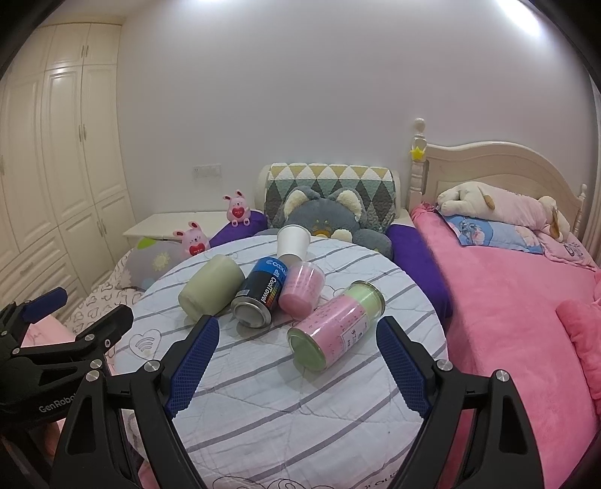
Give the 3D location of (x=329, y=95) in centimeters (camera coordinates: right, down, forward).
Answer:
(16.6, -84.0, 98.2)

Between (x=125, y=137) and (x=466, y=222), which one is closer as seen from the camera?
(x=466, y=222)

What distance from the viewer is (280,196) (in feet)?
3.691

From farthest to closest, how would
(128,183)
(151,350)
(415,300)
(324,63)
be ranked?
(128,183) → (324,63) → (415,300) → (151,350)

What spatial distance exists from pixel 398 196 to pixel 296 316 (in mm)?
939

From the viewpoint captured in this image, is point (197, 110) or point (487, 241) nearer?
point (487, 241)

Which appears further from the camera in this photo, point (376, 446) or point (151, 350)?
point (151, 350)

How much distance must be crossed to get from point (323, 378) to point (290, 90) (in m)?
1.282

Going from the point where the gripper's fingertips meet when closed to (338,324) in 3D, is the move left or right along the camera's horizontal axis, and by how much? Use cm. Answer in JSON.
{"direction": "right", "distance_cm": 4.6}

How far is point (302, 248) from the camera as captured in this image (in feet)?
1.470

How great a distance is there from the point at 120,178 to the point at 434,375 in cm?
223.5

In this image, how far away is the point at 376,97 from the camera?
93.0cm

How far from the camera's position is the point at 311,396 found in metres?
0.232

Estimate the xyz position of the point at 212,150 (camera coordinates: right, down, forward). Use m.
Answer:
(-0.532, -0.675, 1.277)

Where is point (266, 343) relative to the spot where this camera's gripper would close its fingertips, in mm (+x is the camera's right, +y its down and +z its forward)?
(-44, 83, 177)

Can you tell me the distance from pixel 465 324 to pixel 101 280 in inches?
89.71

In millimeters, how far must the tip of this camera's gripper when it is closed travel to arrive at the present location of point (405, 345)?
63

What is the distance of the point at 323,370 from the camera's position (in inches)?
9.68

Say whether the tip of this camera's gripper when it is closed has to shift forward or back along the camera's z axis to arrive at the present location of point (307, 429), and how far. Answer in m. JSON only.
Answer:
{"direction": "forward", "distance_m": 0.066}

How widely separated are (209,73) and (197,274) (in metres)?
1.379

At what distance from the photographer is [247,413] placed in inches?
8.37

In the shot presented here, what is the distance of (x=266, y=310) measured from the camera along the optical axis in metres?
0.310

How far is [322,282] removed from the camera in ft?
1.180

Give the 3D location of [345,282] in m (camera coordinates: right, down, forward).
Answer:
(0.088, 0.045, 0.419)

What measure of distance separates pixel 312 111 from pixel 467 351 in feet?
4.040

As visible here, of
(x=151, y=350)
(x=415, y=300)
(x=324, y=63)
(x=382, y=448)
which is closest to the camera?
(x=382, y=448)

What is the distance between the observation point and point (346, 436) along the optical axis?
184 mm
